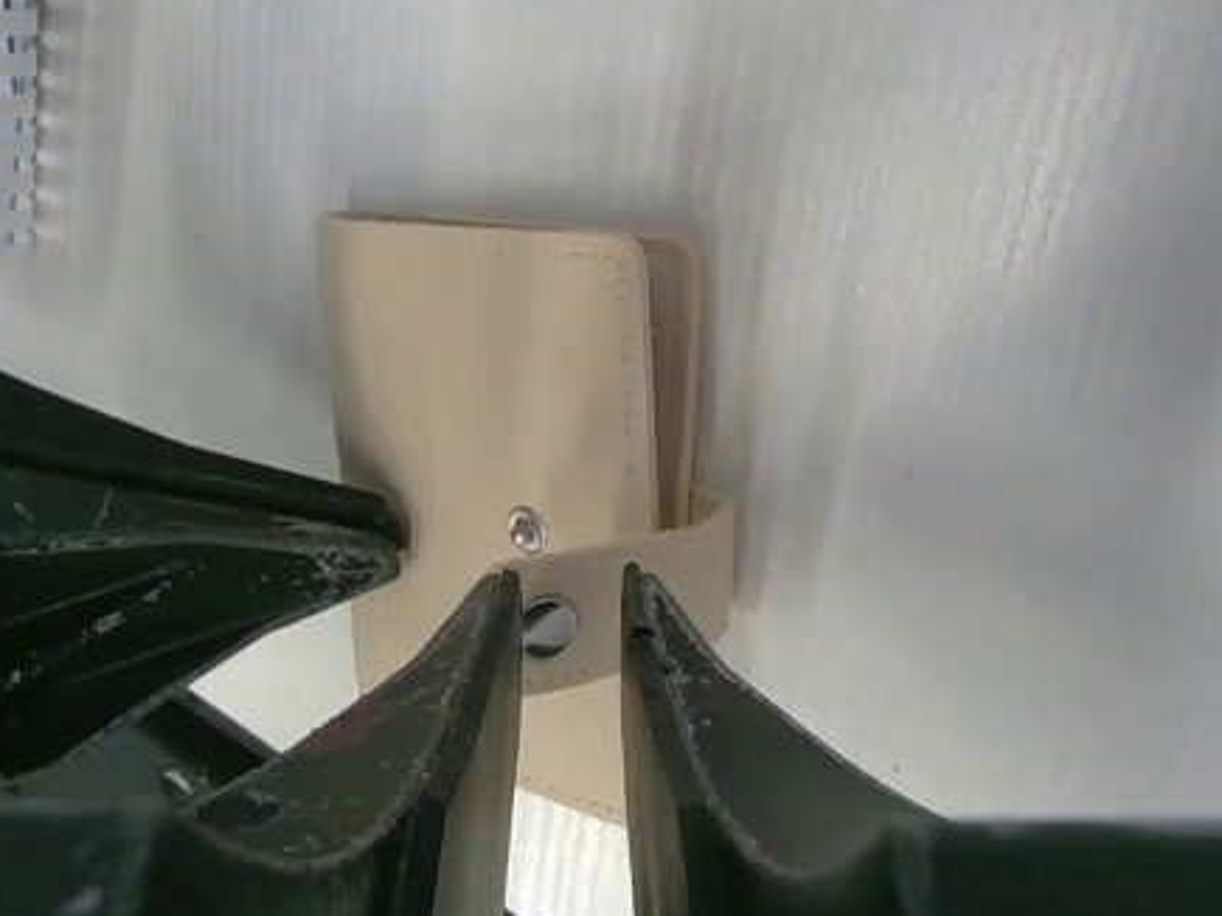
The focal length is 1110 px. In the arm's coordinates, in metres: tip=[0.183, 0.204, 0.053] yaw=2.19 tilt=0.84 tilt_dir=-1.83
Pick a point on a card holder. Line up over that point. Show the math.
Card holder: pixel (515, 363)
Going straight down, the gripper lands at: (687, 532)
Offset right in the image ≈ -0.031 m
Offset up in the image ≈ 0.023 m
Image right, in the arm's axes = (cos(yaw), sin(yaw)) = (cos(2.19), sin(2.19)) = (-0.580, 0.814)
Image up, in the arm's axes = (-sin(yaw), cos(yaw)) = (-0.814, -0.580)
Move = offset right × image right + offset up × image up = -0.031 × (-0.580, 0.814) + 0.023 × (-0.814, -0.580) = (-0.001, -0.039) m
Target = tip + move = (0.183, 0.204) + (-0.001, -0.039) = (0.182, 0.165) m
Distance to move = √((-0.001)² + (-0.039)²) = 0.039 m
Lined up before moving (within 0.02 m)? 0.039 ≥ 0.02, so no
